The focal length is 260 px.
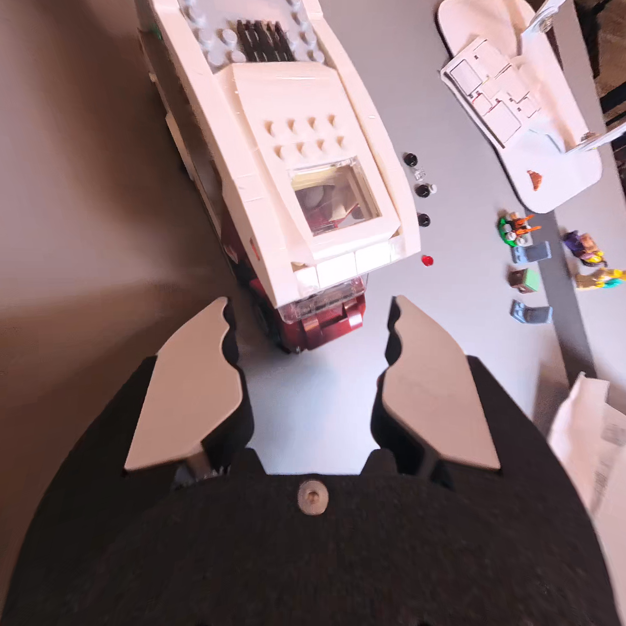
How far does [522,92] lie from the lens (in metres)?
0.258

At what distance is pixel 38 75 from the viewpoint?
0.449 feet

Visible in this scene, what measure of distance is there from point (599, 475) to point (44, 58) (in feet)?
1.597

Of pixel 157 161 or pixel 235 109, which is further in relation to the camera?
pixel 157 161

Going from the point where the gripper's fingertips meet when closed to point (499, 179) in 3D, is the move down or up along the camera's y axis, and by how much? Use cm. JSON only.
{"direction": "up", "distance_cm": 12.0}

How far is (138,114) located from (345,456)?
238mm

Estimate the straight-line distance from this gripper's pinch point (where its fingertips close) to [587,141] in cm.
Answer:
34.5

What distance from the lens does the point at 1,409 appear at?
11.7 centimetres

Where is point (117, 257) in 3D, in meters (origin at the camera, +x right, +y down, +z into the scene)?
(-0.103, -0.029, 0.139)

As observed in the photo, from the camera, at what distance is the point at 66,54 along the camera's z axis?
0.468ft

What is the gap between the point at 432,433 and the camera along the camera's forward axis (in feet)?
0.212

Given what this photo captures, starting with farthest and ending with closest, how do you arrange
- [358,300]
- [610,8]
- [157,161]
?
[610,8], [157,161], [358,300]

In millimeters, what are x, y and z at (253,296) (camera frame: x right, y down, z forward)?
(-33, -9, 145)

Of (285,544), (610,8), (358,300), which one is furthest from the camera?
(610,8)

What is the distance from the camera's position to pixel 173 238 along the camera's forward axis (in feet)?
0.490

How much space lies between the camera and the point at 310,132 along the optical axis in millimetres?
90

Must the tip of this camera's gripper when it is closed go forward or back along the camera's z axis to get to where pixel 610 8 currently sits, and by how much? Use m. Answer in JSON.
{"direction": "forward", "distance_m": 1.961}

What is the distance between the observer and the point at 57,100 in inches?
5.45

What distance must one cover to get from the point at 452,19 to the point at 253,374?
1.223 feet

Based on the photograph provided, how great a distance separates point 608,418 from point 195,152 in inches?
16.07

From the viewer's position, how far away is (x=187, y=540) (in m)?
0.044

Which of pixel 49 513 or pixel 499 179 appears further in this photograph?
pixel 499 179

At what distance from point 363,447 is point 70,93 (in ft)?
0.865

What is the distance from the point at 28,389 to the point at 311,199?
6.00 inches

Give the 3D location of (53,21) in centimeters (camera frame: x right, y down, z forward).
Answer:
(-14.0, -15.8, 14.2)

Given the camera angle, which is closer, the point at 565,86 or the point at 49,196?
the point at 49,196

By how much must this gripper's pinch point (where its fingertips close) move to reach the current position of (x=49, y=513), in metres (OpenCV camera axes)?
(-0.050, 0.047, -0.094)
